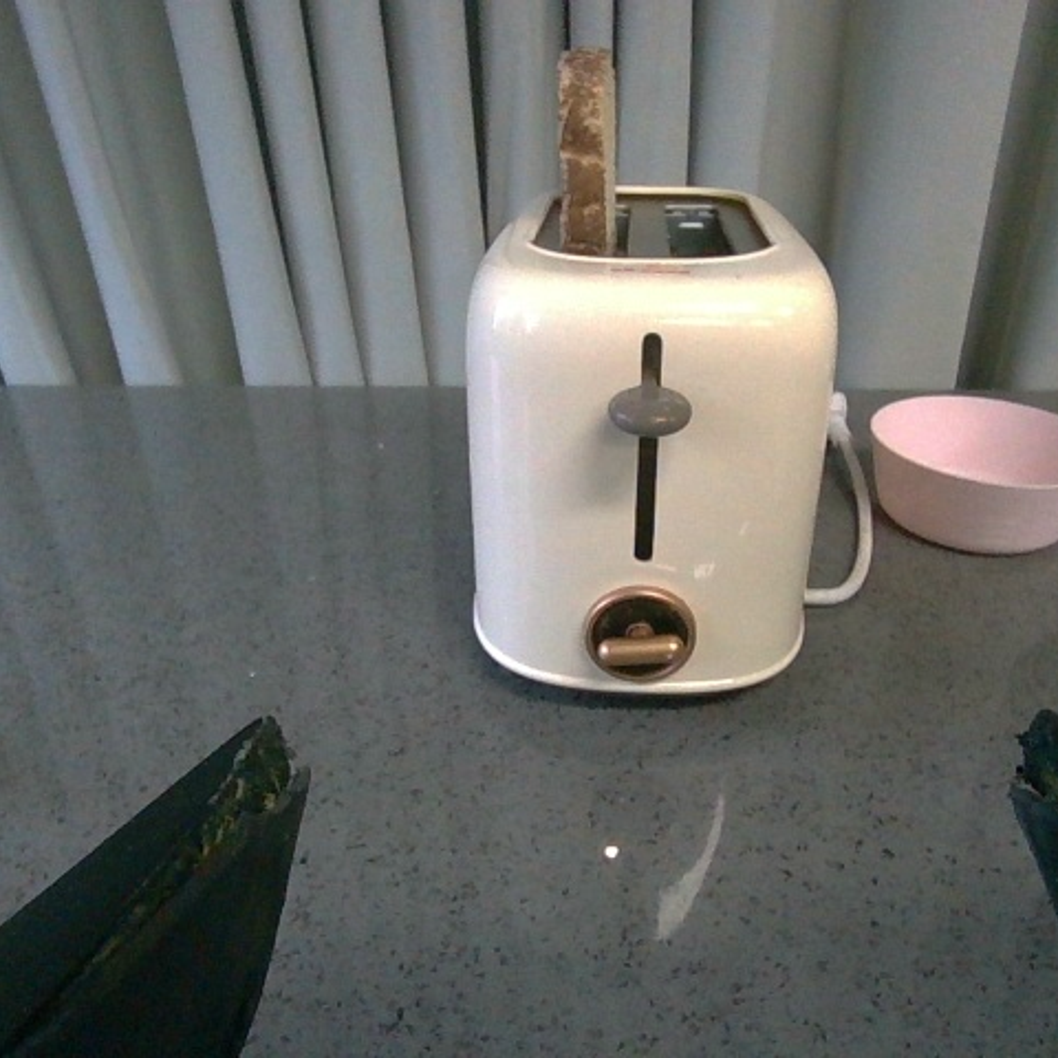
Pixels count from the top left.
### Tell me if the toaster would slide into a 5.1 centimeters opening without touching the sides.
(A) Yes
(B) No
(B) No

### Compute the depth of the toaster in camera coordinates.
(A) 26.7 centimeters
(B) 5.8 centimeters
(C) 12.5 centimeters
(A) 26.7 centimeters

